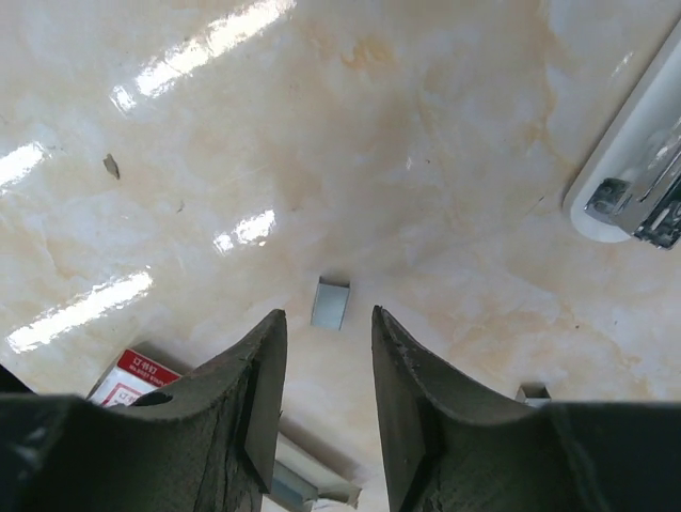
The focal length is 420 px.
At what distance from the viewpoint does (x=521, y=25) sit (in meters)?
0.125

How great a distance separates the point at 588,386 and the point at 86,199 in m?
0.233

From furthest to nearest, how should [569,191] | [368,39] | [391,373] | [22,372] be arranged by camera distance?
[22,372] > [569,191] > [368,39] > [391,373]

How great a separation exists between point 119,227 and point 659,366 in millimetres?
243

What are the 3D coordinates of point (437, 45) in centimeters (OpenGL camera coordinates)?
(3.0, 6.4, -12.8)

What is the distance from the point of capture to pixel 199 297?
0.572ft

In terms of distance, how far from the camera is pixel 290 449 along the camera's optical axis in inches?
8.58

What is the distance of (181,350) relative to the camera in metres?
0.189

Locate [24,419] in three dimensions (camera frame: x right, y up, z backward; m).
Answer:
(-0.025, -0.013, -0.032)

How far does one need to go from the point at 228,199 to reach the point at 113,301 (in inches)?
2.84

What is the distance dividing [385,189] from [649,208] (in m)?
0.080

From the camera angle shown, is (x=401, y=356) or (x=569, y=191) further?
(x=569, y=191)

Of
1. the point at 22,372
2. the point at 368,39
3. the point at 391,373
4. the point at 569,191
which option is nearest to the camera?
the point at 391,373

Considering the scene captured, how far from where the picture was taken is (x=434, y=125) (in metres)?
0.140

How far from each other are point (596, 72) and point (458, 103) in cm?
4.3

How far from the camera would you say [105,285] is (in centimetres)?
17.2

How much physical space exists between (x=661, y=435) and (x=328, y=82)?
12.6 cm

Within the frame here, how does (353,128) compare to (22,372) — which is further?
(22,372)

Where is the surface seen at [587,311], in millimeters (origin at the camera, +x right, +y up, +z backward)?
(105, -24, -176)

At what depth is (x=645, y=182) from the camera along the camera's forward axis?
124 mm

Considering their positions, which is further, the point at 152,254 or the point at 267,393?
the point at 152,254

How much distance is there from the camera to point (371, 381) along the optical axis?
0.645 feet

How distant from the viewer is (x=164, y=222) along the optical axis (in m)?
0.158
